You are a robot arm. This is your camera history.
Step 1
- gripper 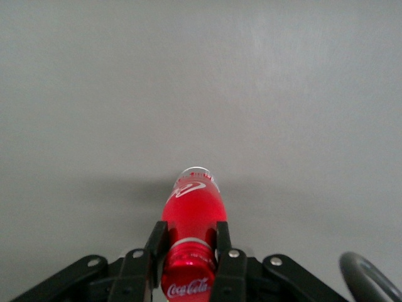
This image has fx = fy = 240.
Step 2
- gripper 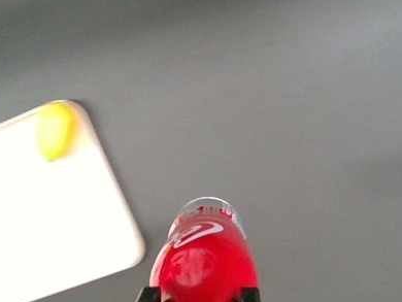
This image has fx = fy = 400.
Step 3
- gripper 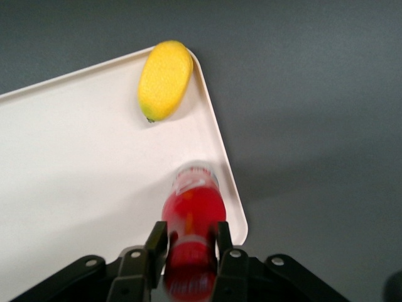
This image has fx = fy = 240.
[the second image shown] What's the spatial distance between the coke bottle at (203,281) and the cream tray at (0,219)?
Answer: approx. 558 millimetres
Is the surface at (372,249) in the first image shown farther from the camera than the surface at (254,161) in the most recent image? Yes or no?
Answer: yes
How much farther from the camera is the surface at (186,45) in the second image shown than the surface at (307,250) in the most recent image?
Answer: 211 millimetres
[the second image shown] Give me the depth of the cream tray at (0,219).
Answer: approx. 609 millimetres
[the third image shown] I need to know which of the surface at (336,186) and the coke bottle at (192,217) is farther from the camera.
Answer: the surface at (336,186)
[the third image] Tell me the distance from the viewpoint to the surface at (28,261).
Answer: approx. 300 millimetres
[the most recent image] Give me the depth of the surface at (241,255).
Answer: approx. 105 millimetres
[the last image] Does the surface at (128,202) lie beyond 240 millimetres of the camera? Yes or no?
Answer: yes
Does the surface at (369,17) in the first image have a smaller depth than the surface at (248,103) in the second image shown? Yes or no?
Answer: yes
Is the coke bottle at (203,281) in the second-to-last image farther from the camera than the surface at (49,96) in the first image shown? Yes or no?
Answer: no
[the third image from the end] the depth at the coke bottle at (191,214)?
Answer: approx. 151 millimetres
